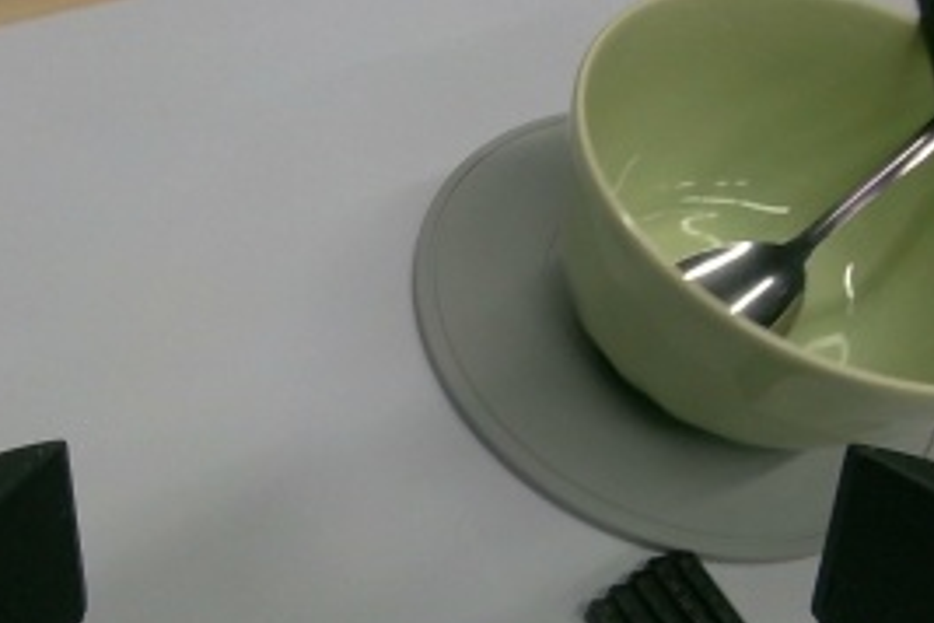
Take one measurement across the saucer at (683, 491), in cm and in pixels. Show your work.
Real size ≈ 13.8 cm
Edge pixels: (445, 188), (755, 557)
Apparent size = √((755 − 445)² + (557 − 188)²) = 482 px
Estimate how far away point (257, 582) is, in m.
0.18
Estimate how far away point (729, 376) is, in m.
0.15
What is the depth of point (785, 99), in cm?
21.0
